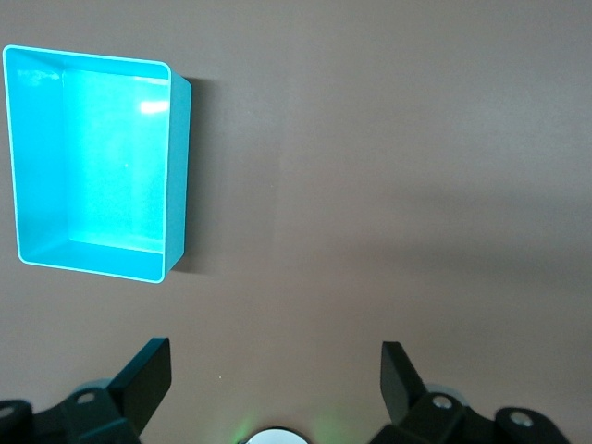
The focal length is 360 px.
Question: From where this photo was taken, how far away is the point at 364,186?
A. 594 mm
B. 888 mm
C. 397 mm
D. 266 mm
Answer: A. 594 mm

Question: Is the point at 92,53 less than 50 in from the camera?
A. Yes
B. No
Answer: A. Yes

